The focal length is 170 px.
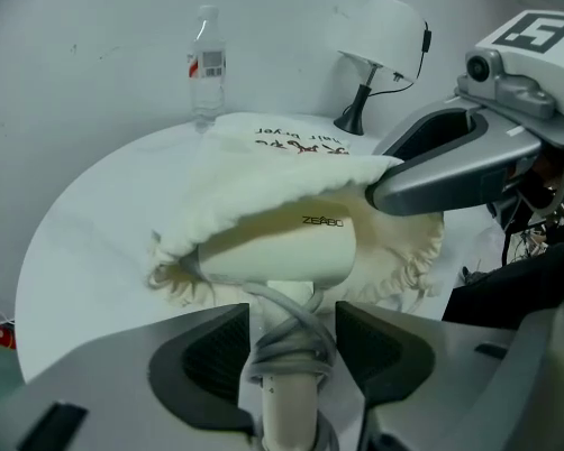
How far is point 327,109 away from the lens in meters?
0.466

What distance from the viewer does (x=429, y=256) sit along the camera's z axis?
0.327 ft

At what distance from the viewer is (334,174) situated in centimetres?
7.5

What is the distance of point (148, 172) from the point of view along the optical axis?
214mm

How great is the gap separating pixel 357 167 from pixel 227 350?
0.354 feet

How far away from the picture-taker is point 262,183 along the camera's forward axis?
75 mm

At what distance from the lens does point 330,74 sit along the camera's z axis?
37.7cm

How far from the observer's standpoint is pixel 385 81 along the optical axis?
1.077 feet

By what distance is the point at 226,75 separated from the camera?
299mm

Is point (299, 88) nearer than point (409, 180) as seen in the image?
No

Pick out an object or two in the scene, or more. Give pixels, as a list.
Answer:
- hair dryer (273,251)
- grey cord (292,357)

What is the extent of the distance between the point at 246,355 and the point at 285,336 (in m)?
0.028

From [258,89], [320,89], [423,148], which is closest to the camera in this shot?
[423,148]

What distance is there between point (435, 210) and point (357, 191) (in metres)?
0.045

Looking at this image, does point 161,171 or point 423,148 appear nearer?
point 423,148

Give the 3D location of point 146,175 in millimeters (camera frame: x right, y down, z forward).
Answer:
(-199, -72, 209)

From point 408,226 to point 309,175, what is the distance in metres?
0.088

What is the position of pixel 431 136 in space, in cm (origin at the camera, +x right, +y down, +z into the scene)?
(10.7, -6.5, 8.7)
